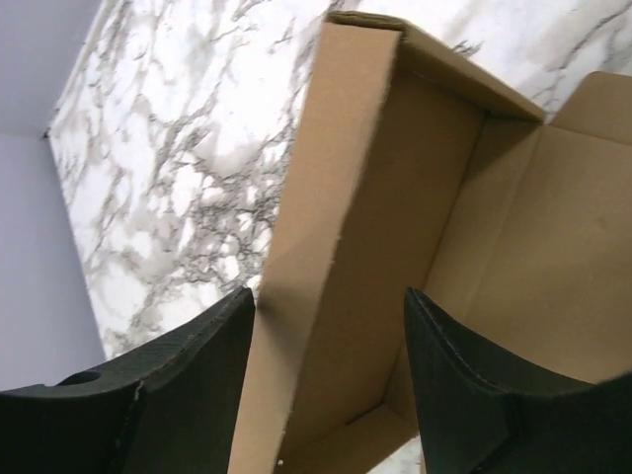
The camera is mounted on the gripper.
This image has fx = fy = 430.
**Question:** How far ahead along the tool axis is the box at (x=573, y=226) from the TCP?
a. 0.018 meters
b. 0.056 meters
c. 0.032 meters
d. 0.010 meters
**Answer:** b

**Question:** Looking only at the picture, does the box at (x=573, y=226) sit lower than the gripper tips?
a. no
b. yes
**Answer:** a

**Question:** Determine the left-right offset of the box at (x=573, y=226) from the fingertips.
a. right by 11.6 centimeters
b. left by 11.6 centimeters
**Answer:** a

